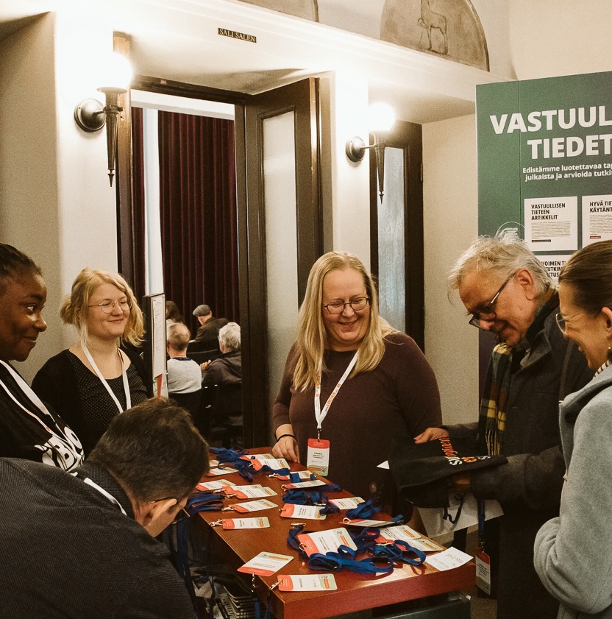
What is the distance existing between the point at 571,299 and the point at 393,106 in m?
3.42

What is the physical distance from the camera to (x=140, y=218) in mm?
7527

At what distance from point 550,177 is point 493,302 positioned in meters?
1.45

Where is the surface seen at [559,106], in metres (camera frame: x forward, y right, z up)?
(3.15, 1.09, 0.88)

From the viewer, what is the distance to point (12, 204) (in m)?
3.15

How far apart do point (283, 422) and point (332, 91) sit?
76.2 inches

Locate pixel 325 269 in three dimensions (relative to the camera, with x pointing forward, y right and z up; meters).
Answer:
(2.59, 0.07, 0.14)

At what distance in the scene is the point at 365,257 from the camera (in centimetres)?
403

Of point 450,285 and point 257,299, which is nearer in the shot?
point 450,285

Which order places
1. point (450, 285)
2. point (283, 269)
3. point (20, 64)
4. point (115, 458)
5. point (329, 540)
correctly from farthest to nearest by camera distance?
point (283, 269), point (20, 64), point (450, 285), point (329, 540), point (115, 458)

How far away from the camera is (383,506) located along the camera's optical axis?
2.31m

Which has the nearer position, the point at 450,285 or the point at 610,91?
the point at 450,285

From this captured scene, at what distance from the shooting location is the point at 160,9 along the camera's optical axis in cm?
312

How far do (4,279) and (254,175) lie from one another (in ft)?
8.30

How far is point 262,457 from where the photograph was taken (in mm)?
2557

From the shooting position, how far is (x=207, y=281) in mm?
8118

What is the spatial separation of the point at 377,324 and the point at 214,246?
5772mm

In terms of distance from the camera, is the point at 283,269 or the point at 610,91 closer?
the point at 610,91

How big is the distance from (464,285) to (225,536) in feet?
3.06

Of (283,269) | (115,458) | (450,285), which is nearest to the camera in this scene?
(115,458)

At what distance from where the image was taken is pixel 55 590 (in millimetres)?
1188

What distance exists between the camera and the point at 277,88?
13.3 feet

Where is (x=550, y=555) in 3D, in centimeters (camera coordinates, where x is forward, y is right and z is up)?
(133, 45, -45)
